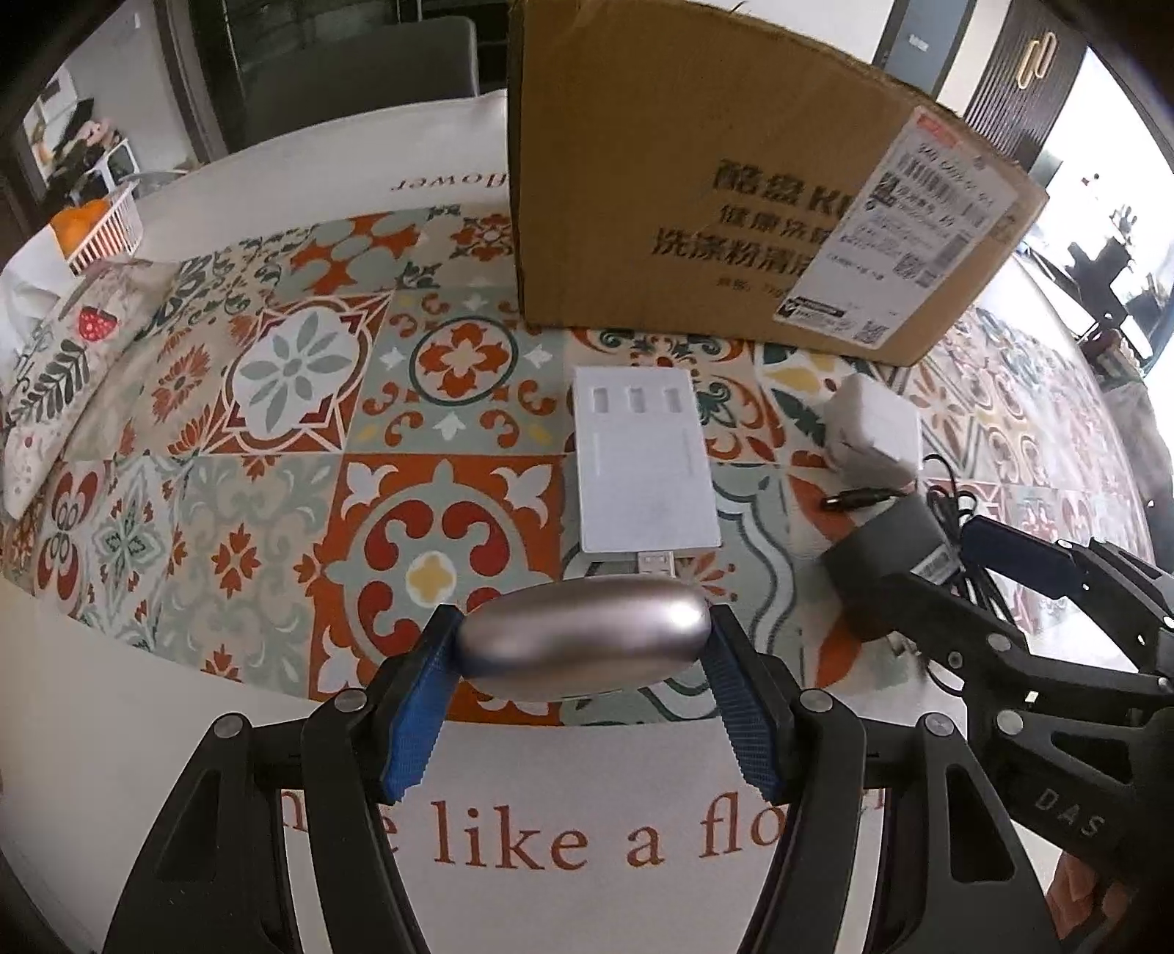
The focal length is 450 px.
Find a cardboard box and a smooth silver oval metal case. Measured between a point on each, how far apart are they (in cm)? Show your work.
Cardboard box: pixel (711, 170), depth: about 12.0 cm
Smooth silver oval metal case: pixel (593, 634), depth: about 9.3 cm
Gap across the image: about 14.7 cm
Depth gap = 12.0 - 9.3 = 2.7 cm
Straight-line distance = sqrt(gap across the image^2 + depth gap^2) = sqrt(14.7^2 + 2.7^2) = 14.9 cm
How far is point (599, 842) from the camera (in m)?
0.122
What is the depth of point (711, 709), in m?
0.143
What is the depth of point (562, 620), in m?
0.094
